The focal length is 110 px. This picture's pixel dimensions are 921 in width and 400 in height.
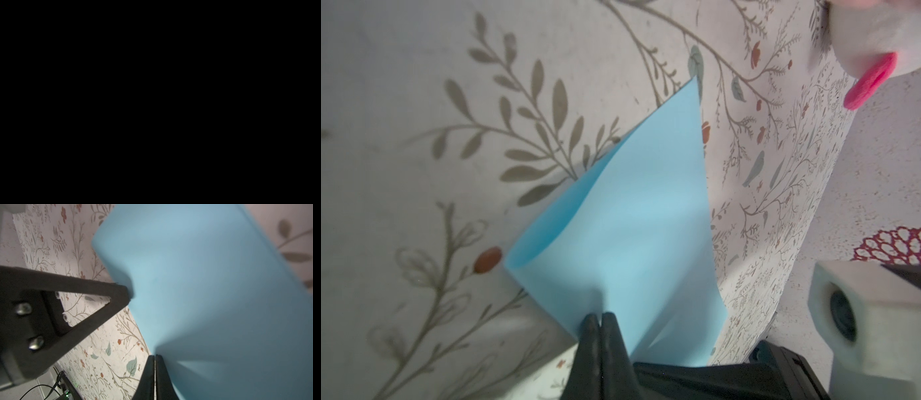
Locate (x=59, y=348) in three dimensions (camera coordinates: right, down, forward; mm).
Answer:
(-63, 31, 72)

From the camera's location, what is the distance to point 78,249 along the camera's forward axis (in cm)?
14.2

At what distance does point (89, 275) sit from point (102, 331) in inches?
2.83

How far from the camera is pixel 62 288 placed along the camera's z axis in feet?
0.236

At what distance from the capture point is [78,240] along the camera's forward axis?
0.136 metres

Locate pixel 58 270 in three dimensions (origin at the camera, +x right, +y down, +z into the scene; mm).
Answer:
(-179, -49, 201)

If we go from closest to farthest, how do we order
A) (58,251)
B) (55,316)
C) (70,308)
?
(55,316), (58,251), (70,308)

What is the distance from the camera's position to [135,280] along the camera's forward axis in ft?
0.304

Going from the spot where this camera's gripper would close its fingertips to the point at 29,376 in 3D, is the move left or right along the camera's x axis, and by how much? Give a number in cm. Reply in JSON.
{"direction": "left", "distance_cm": 7.3}

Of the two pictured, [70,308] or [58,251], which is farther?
[70,308]

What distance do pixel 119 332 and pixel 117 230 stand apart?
0.096 metres

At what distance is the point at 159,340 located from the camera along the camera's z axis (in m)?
0.093

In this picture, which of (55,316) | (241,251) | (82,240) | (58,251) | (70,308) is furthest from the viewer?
(70,308)

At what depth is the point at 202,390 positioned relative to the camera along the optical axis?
3.12 inches

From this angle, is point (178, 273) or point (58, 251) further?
point (58, 251)

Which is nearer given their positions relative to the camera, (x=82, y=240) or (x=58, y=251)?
(x=82, y=240)

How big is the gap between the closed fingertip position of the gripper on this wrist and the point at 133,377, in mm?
55

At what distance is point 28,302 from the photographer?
66 mm

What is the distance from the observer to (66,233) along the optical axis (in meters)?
0.152

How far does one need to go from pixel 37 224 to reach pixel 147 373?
1.078 ft

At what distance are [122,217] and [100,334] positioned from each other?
136 millimetres

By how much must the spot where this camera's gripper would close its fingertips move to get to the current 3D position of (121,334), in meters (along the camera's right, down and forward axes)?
(-0.038, -0.013, 0.030)

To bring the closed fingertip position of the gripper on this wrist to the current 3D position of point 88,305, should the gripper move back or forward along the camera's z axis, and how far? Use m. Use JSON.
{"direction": "forward", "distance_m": 0.063}

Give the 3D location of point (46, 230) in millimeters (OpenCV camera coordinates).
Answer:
(-197, -115, 196)

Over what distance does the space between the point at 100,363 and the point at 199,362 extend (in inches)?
6.54

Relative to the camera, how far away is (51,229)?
181mm

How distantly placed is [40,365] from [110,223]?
0.109 meters
